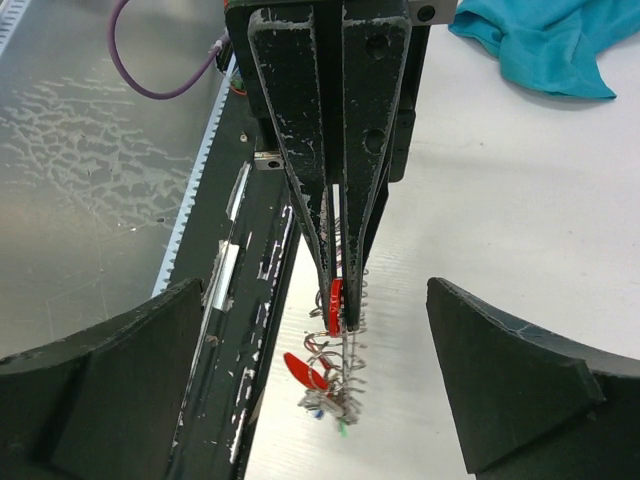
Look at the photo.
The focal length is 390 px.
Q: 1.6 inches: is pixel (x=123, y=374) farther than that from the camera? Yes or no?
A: Yes
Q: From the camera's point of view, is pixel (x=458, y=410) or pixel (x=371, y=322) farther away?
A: Pixel (x=371, y=322).
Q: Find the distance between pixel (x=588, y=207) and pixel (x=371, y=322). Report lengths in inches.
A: Looks like 9.9 inches.
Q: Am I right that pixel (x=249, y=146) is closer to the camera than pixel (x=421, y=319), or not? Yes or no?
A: No
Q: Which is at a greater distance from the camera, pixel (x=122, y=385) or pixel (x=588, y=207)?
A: Pixel (x=588, y=207) is deeper.
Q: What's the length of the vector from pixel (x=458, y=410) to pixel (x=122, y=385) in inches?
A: 3.7 inches
